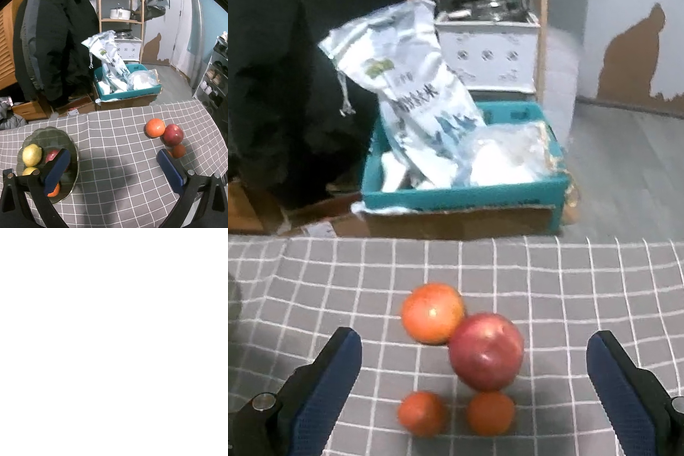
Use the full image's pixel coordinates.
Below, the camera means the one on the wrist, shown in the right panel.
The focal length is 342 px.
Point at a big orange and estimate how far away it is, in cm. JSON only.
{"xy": [431, 312], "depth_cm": 32.6}
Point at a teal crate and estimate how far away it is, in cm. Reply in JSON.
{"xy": [464, 197], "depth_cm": 54.9}
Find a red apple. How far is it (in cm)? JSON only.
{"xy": [485, 351], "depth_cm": 28.8}
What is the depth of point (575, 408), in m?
0.305
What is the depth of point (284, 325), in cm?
35.1
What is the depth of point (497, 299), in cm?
38.6
